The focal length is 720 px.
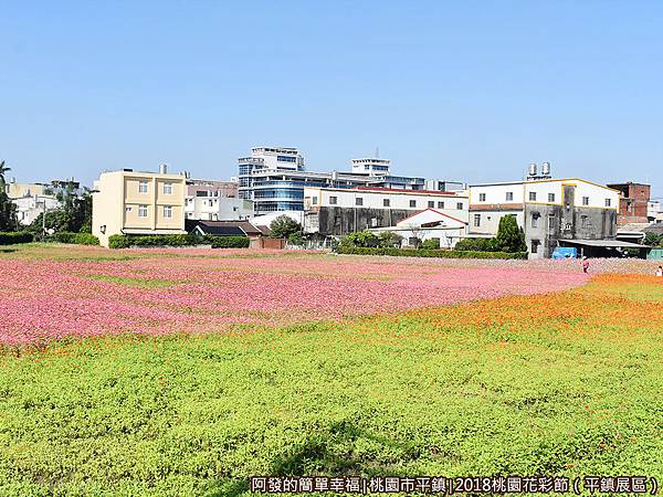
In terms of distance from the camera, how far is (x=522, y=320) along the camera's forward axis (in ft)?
72.5

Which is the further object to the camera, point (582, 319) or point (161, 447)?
point (582, 319)

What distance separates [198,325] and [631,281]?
30016mm

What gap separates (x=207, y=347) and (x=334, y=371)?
12.4ft

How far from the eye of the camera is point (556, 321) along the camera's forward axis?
878 inches

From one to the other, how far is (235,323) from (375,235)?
57.4m

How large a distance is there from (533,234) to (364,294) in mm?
48131

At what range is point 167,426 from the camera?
10211 mm

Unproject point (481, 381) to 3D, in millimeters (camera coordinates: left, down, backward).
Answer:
(-2801, 2491, -13438)

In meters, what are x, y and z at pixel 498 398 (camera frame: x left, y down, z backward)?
(-2.83, 2.53, -12.15)

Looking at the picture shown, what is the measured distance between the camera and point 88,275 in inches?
1412

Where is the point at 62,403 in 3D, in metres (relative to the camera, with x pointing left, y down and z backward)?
(4.23, 2.44, -11.28)

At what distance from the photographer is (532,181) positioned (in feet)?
245

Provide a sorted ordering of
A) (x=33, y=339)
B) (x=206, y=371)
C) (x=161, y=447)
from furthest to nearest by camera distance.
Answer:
1. (x=33, y=339)
2. (x=206, y=371)
3. (x=161, y=447)

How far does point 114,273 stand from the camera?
37.7 m

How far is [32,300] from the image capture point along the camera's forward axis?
77.1ft

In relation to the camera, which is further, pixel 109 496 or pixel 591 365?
pixel 591 365

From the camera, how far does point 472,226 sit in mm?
78938

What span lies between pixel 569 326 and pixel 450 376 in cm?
909

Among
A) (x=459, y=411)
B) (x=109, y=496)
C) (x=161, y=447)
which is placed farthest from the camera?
(x=459, y=411)

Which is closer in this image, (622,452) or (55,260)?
(622,452)

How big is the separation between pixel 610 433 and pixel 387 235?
66.5m

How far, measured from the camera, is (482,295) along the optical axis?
30.2 meters
